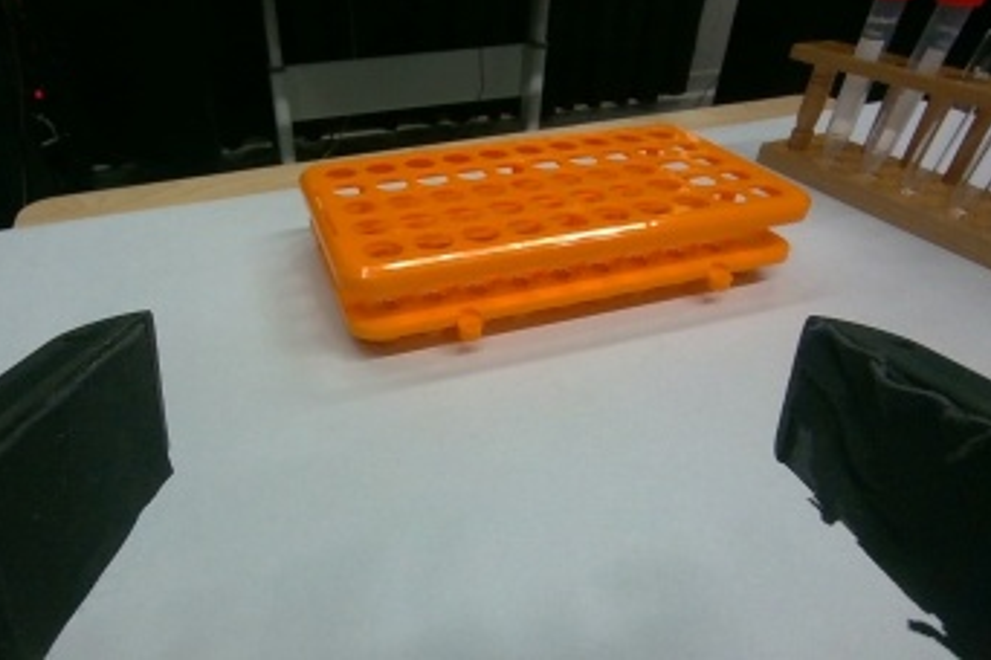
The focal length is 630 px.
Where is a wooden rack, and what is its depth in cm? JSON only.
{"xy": [972, 235], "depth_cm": 35.2}
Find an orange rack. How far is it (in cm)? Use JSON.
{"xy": [494, 230], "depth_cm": 29.0}
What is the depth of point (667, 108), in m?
2.557
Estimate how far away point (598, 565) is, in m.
0.202
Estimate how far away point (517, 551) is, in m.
0.207
